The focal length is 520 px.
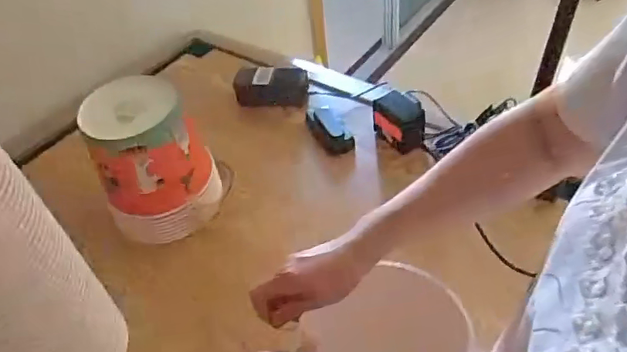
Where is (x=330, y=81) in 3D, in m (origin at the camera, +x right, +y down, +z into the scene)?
(0.032, -0.180, 0.993)

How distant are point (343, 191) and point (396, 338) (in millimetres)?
365

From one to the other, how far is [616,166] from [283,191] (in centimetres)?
54.3

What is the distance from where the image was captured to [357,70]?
2.398m

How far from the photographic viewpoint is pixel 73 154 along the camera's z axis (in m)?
0.940

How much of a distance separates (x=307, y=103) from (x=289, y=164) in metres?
0.136

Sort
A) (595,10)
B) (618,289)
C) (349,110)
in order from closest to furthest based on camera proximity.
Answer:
(618,289)
(349,110)
(595,10)

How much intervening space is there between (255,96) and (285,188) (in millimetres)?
188

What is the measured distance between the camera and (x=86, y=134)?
2.130 feet

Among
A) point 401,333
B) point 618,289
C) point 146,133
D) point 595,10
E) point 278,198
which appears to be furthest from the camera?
point 595,10

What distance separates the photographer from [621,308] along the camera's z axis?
0.276 meters

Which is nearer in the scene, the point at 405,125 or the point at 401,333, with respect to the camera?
the point at 401,333

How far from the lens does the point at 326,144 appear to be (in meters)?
0.871

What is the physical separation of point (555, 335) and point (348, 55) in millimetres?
2365

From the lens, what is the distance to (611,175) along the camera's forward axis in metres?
0.336

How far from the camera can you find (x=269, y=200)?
2.653ft

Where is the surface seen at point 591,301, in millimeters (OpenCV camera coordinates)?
(159, 72, 299)

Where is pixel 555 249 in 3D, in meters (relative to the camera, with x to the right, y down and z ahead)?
(0.167, 0.051, 0.361)

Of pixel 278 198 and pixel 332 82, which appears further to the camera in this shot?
pixel 332 82

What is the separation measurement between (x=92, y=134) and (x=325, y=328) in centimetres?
37.9

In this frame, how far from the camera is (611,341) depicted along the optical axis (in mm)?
271

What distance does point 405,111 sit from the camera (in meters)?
0.829

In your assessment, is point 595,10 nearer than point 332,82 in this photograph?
No
